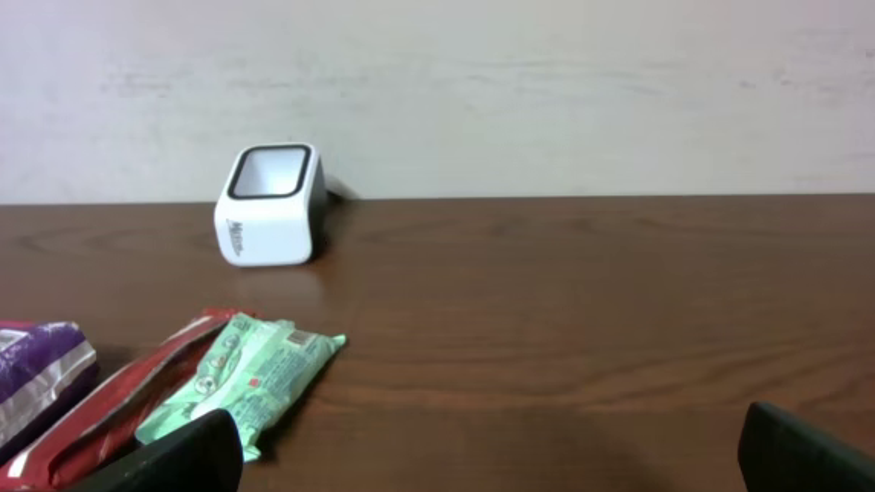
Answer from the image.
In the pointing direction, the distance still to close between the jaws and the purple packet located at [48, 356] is 7.3in.
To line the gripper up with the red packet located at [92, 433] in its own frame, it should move 8.5in left and 4.8in down.
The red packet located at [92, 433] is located 11.2in from the end effector's fingertips.
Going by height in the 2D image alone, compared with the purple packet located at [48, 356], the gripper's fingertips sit lower.
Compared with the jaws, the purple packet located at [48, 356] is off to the left.
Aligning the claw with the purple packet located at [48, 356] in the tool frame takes 10.8in left and 4.1in down.
